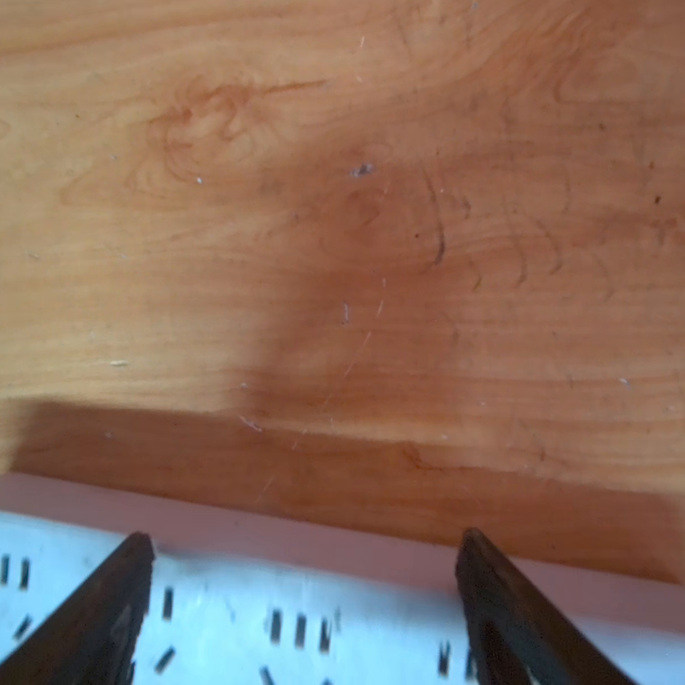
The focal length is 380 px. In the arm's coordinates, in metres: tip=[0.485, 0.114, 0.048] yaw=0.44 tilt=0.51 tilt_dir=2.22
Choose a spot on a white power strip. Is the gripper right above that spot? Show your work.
White power strip: pixel (285, 603)
Spot straight below the gripper: (319, 502)
Gap right in the image ≈ -0.006 m
Gap up in the image ≈ -0.012 m
Image right, in the arm's axes = (cos(yaw), sin(yaw)) = (cos(0.44), sin(0.44)) = (0.905, 0.426)
Image up, in the arm's axes = (-sin(yaw), cos(yaw)) = (-0.426, 0.905)
Move = gap right · image right + gap up · image up = -0.006 · (0.905, 0.426) + (-0.012) · (-0.426, 0.905) = (0.000, -0.013) m
Target = tip + move = (0.485, 0.114) + (0.000, -0.013) = (0.485, 0.101) m
Length of the move = √(0.000² + (-0.013)²) = 0.013 m
Lined up (within 0.02 m)? 0.013 < 0.02, so yes
